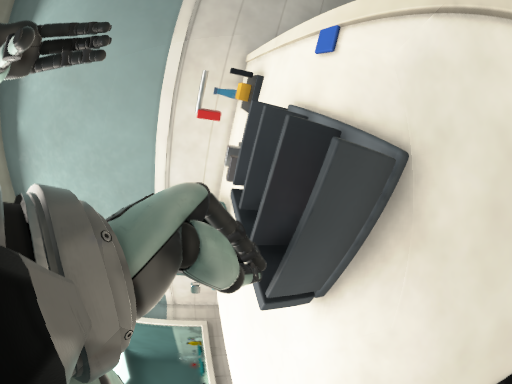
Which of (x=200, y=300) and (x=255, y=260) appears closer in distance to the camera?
(x=255, y=260)

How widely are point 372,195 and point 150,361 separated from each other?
1.926 metres

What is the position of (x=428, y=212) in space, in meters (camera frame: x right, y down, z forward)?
(0.136, 0.016, 0.116)

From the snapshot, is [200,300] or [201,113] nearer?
[201,113]

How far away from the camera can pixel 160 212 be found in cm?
7.6

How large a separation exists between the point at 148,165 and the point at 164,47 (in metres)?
0.615

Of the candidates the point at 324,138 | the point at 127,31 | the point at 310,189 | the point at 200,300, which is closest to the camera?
the point at 324,138

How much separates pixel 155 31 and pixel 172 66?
0.699ft

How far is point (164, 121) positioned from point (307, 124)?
0.884m

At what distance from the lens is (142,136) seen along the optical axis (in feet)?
2.887

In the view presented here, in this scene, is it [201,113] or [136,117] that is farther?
[136,117]

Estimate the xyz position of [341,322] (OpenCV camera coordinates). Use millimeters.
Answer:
(100, 152, 184)

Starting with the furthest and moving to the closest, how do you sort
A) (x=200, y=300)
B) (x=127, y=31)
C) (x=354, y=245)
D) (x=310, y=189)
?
1. (x=200, y=300)
2. (x=127, y=31)
3. (x=310, y=189)
4. (x=354, y=245)

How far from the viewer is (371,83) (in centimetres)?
17.5

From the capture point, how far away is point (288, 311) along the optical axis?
0.299m

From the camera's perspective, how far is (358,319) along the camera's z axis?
162 millimetres

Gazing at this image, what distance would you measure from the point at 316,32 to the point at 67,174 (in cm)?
138.7

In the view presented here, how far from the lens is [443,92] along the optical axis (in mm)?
96

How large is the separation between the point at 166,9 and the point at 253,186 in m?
0.971

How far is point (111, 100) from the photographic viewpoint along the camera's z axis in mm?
737

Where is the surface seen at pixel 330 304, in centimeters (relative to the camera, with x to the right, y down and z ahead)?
(9.2, 14.0, 20.9)

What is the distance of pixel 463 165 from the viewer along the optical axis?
0.087 meters

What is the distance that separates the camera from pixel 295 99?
350 mm
